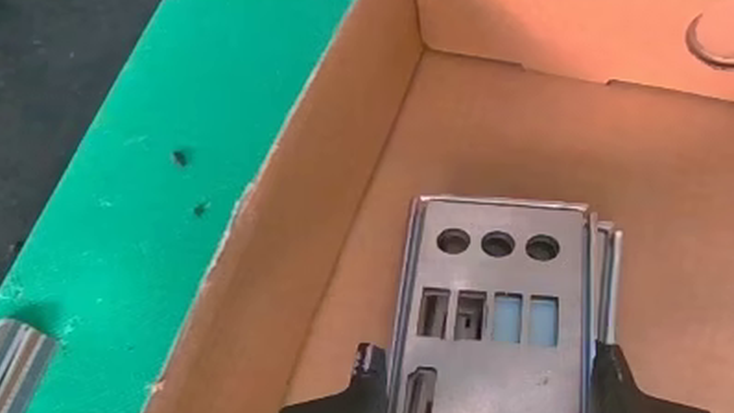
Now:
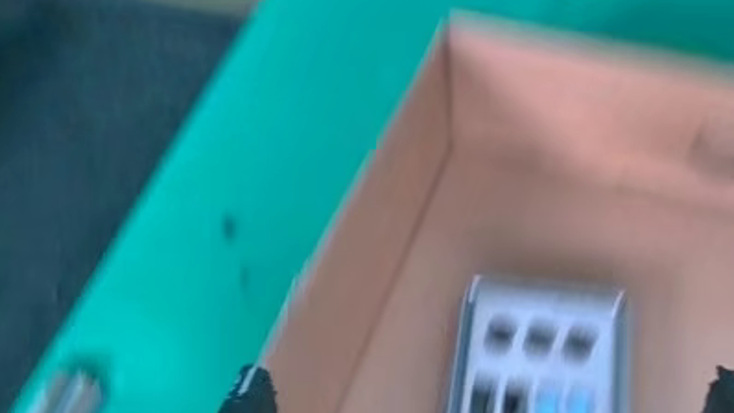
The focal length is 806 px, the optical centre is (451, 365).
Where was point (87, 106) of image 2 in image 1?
[40, 48]
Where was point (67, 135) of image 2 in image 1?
[20, 80]
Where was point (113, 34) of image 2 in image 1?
out of view
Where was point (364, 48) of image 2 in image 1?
out of view
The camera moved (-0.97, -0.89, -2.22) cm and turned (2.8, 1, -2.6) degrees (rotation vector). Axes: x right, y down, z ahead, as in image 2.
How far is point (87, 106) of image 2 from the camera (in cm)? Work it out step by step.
Match in image 1: (40, 48)
Lens distortion: small
Corrected for the turn = (40, 48) rotated by (-2.8, -1, 2.6) degrees = (44, 72)
Shift in x = 44 - 87 = -43 px
Pixels from centre = 44 - 451 = -407 px
Depth = (focal length * move right - pixels from centre * move ahead) / shift = (806 * (-0.97) - (-407) * (-2.22)) / (-43) = (-781.82 - 903.54) / (-43) = -1685.36 / (-43) = 39.2 cm
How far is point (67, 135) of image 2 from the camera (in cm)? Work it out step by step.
Match in image 1: (20, 80)
Lens distortion: small
Corrected for the turn = (20, 80) rotated by (-2.8, -1, 2.6) degrees = (22, 102)
Shift in x = 22 - 67 = -45 px
Pixels from centre = 22 - 451 = -429 px
Depth = (focal length * move right - pixels from centre * move ahead) / shift = (806 * (-0.97) - (-429) * (-2.22)) / (-45) = (-781.82 - 952.38) / (-45) = -1734.2 / (-45) = 38.5 cm
